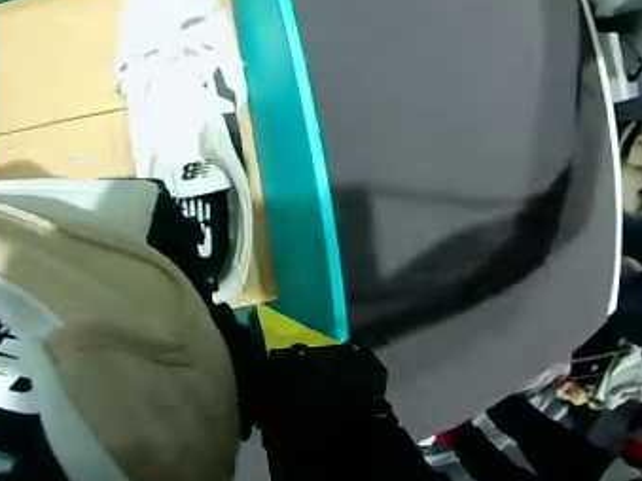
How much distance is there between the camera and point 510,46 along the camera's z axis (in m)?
0.46

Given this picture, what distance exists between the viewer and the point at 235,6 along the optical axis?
32.0 centimetres

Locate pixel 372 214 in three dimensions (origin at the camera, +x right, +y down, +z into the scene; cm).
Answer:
(5.4, -2.6, 42.3)

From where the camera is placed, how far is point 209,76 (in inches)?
10.64

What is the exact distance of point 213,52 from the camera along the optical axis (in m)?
0.27

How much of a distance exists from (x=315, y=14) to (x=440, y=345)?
41.7 cm

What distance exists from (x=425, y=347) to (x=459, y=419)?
0.17m

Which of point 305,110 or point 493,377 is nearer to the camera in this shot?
point 305,110

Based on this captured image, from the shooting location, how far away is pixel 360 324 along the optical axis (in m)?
0.44

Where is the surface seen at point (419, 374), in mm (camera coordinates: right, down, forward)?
(131, 173, 487)

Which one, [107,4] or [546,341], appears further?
[546,341]

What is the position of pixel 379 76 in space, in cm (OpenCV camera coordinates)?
(6.8, -17.0, 40.1)

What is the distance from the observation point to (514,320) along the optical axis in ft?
1.75

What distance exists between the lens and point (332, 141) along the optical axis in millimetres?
395

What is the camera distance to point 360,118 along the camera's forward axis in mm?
402

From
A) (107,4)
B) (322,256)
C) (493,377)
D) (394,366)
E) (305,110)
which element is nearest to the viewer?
(305,110)

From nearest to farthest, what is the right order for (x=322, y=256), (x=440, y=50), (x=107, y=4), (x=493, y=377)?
(x=322, y=256), (x=107, y=4), (x=440, y=50), (x=493, y=377)

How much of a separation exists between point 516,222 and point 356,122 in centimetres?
27.1

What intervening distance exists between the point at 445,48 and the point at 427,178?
158 mm

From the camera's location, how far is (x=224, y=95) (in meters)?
0.28

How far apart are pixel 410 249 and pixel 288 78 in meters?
0.26

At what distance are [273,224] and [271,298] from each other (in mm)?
80

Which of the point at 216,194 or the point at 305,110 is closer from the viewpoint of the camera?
the point at 305,110
